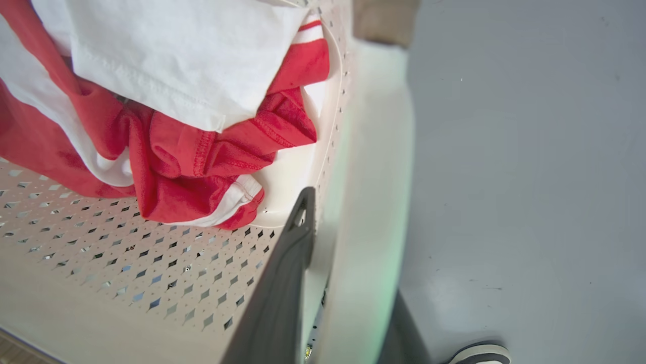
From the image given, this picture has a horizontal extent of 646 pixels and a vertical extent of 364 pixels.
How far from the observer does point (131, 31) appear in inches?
5.43

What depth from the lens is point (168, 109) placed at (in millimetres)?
159

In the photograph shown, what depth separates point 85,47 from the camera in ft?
0.432

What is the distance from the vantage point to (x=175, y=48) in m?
0.146
